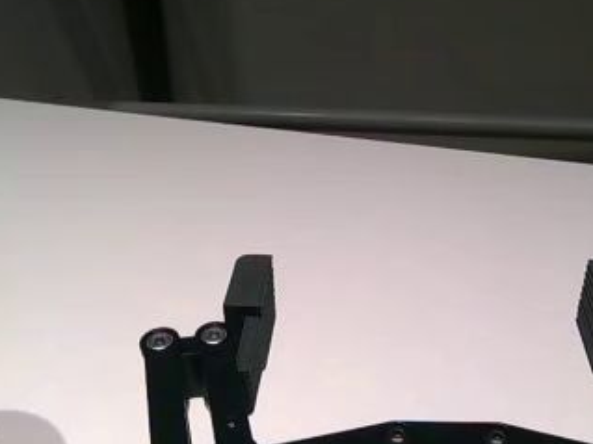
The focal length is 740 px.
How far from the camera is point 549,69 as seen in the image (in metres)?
0.88

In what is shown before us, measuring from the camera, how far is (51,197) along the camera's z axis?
0.43 m

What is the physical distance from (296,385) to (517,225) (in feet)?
0.51

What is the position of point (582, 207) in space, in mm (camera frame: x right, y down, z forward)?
(158, -8, 390)

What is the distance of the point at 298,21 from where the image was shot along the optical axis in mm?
918

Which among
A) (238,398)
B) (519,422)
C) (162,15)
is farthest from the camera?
(162,15)

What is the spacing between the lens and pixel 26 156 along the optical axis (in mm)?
479

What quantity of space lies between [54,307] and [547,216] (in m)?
0.25

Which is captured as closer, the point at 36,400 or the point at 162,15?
the point at 36,400

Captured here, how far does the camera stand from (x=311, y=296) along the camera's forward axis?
1.129 feet

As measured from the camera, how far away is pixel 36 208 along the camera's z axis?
0.43 meters

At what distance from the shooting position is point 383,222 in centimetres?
39.1

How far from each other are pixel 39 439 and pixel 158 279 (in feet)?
0.32

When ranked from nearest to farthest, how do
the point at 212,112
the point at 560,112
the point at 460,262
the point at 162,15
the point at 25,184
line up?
the point at 460,262 → the point at 25,184 → the point at 212,112 → the point at 560,112 → the point at 162,15

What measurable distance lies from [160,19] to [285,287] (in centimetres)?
72.8

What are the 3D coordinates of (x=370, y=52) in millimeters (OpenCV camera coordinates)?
(95, -215, 919)

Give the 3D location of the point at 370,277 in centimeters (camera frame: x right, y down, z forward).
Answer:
(3.6, 2.7, 35.1)

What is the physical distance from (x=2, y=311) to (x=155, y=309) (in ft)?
0.23

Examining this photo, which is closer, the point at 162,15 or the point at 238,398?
the point at 238,398

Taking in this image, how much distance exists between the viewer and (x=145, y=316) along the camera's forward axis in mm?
340

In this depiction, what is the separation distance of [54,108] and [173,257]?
221 millimetres

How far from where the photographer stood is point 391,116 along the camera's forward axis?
773mm

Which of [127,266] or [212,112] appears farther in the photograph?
[212,112]
